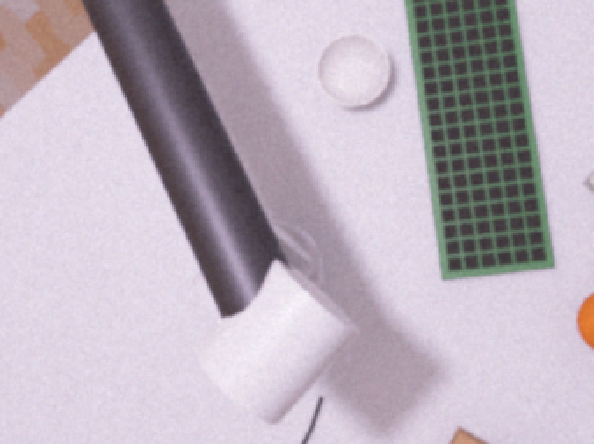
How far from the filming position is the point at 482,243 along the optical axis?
3.287 ft

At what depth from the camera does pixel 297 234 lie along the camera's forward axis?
101.4 centimetres

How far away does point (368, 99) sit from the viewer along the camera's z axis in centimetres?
102.1

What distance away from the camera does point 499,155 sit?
1.003 meters

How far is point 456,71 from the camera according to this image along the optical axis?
1014 mm

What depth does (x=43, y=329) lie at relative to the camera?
3.574 feet

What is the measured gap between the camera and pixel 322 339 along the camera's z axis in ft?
2.213

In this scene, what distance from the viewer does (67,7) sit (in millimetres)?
1979
